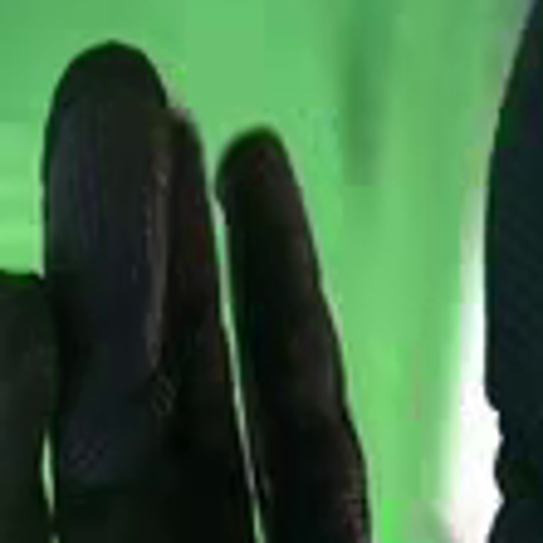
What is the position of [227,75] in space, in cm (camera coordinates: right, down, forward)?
(-9.0, -21.5, 110.0)

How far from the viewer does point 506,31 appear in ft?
4.371

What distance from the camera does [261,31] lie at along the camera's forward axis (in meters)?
1.111

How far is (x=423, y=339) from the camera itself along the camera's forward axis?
1390 millimetres

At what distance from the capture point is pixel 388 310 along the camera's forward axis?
4.378 feet

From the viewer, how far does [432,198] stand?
4.357 feet

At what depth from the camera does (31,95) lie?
969mm

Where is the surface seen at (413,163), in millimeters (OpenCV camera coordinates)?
(307, -131, 1294)

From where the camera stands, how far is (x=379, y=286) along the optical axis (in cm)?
131.2

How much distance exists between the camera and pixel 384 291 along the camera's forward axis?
4.336 ft

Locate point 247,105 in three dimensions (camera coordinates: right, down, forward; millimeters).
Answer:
(-53, -185, 1124)

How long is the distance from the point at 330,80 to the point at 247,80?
7.12 inches

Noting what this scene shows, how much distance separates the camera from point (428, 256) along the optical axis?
1.350 metres
